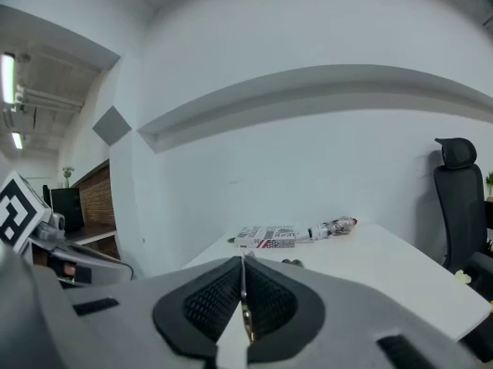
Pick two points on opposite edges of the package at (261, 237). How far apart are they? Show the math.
Real size ≈ 25.2 cm
Endpoints: (236, 237), (294, 237)
Apparent size = 294 − 236 = 58 px
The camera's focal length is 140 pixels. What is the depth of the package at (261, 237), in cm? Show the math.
Depth = focal length × real size / apparent size = 140 × 25.2 / 58 = 60.8 cm
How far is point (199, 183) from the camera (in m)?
0.829
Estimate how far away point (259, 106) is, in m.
0.685
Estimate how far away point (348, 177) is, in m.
0.569
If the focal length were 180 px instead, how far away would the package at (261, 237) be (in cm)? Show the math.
Depth = focal length × real size / apparent size = 180 × 25.2 / 58 = 78.2 cm
